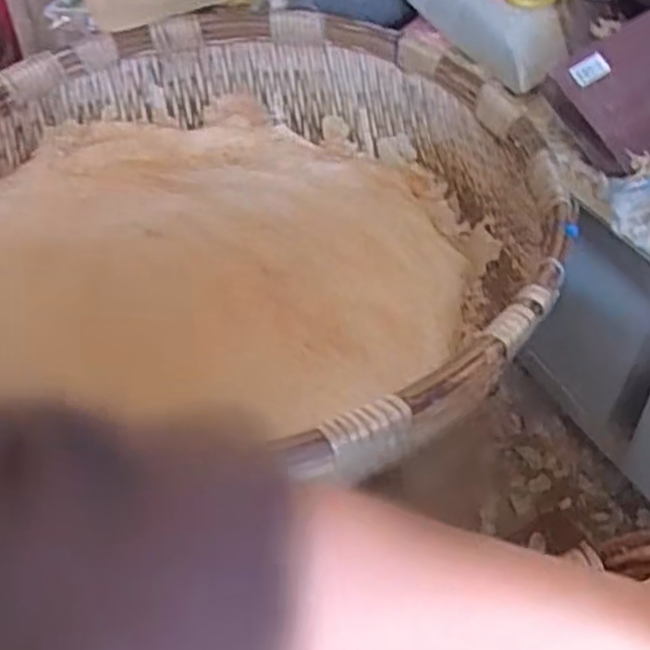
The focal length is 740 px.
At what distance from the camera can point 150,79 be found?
41.21 inches

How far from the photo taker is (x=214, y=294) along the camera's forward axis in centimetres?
89.9

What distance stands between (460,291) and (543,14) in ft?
1.22

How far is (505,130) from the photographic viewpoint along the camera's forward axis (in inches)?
32.22

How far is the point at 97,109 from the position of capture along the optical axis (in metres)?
1.03

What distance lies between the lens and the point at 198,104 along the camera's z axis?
3.479 feet

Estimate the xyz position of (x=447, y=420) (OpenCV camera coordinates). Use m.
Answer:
(0.097, 0.074, 0.577)

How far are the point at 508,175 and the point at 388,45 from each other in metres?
0.24

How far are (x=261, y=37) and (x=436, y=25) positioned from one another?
0.24 metres

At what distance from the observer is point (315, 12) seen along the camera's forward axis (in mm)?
1009

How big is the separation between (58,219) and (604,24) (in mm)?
690

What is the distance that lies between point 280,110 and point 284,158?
0.419 feet

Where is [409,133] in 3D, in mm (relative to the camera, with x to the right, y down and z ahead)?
(113, -255, 976)

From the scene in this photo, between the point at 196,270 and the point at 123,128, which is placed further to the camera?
the point at 123,128

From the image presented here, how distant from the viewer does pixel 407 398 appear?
20.95 inches

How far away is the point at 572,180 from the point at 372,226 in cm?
23.7

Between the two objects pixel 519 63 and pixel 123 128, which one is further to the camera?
pixel 123 128

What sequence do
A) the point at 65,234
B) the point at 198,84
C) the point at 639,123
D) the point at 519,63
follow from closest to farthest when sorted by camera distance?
the point at 639,123
the point at 519,63
the point at 65,234
the point at 198,84

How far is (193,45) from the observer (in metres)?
1.01

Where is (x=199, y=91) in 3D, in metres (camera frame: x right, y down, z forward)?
(-0.176, -0.331, 1.054)

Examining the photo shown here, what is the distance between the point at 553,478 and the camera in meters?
1.01

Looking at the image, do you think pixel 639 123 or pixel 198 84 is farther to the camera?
pixel 198 84

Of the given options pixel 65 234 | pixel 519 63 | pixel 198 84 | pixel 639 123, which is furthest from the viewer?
pixel 198 84
